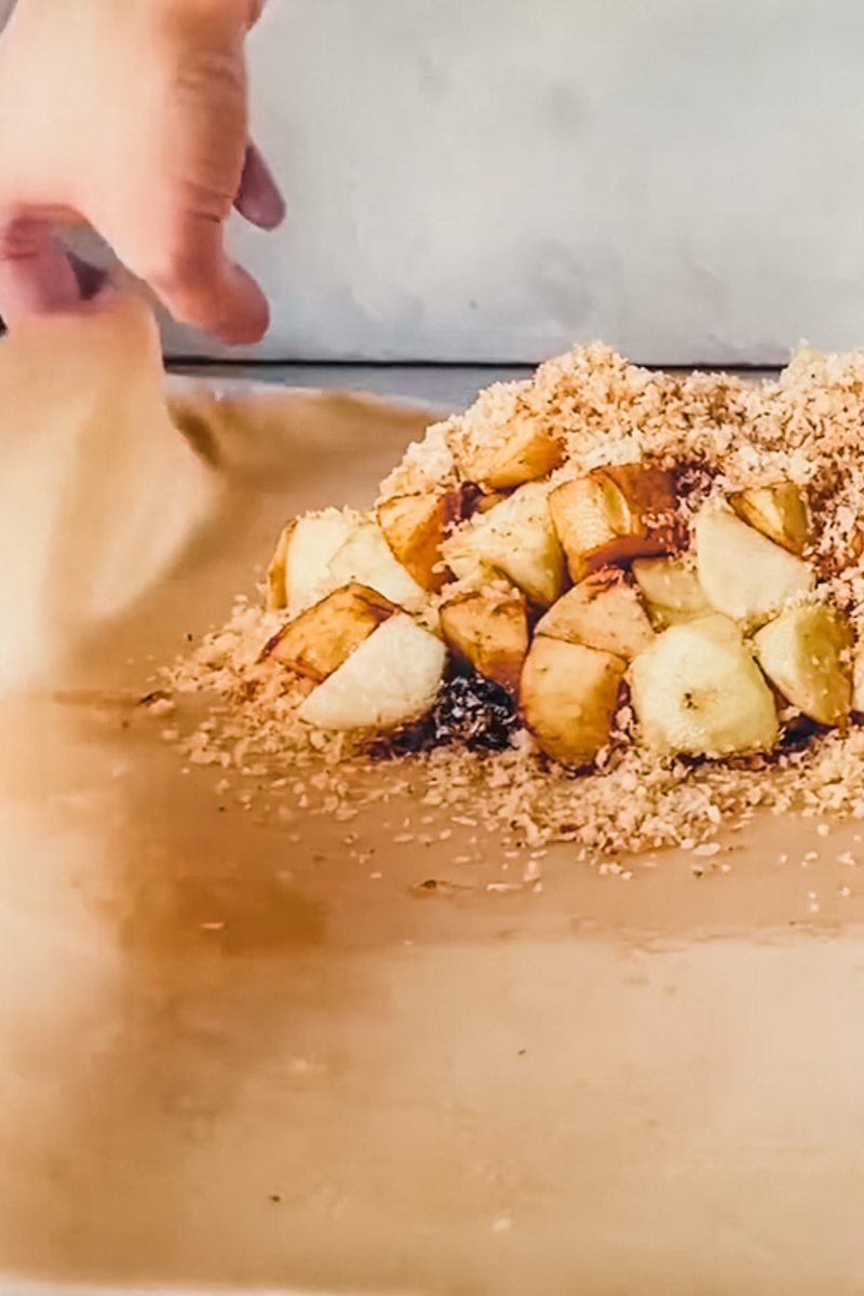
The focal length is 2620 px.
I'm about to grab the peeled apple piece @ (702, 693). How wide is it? 26 mm
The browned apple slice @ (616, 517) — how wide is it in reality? 24 mm
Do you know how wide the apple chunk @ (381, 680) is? 17 mm
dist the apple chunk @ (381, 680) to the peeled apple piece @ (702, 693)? 62 mm
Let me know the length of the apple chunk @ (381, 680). 30 mm
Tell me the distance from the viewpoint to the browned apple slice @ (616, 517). 507 mm
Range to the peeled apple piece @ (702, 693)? 491 mm
